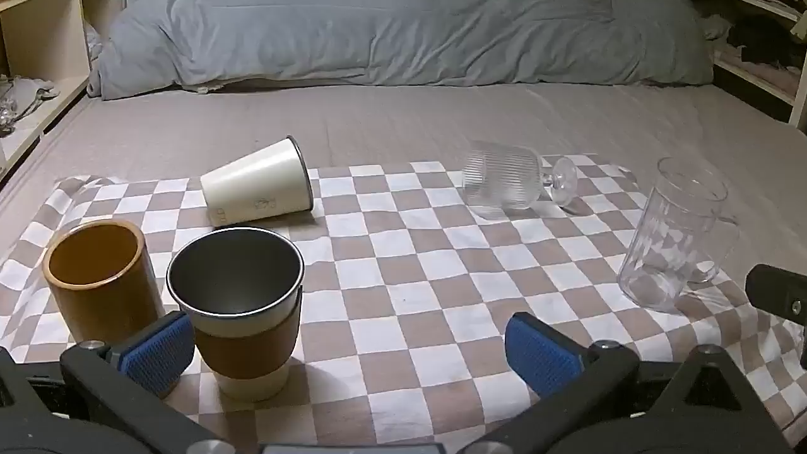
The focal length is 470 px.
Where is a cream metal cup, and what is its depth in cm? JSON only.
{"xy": [268, 182], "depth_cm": 46.2}
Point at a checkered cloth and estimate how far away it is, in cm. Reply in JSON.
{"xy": [415, 285], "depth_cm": 41.9}
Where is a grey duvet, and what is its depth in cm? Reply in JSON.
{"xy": [335, 8], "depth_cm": 107.7}
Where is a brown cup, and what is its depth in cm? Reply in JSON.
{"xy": [75, 268], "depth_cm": 27.7}
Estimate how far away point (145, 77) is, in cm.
98.1
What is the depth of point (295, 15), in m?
1.050
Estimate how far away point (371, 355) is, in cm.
35.0
